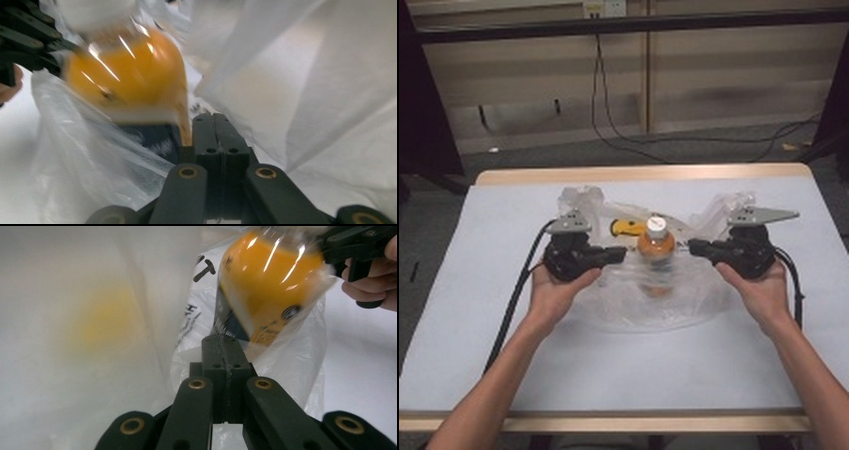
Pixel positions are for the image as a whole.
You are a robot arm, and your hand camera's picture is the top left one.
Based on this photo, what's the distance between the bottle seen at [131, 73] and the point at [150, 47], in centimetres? I'd say 1.4 cm.
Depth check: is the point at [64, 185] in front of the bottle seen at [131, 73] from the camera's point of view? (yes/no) No
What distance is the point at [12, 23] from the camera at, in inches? It's about 7.0 in away.
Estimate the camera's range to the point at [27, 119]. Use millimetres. It's 307 mm away.
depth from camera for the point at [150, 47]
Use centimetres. I'd estimate 10.7 cm.
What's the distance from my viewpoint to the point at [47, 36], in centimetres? 17.6 cm.
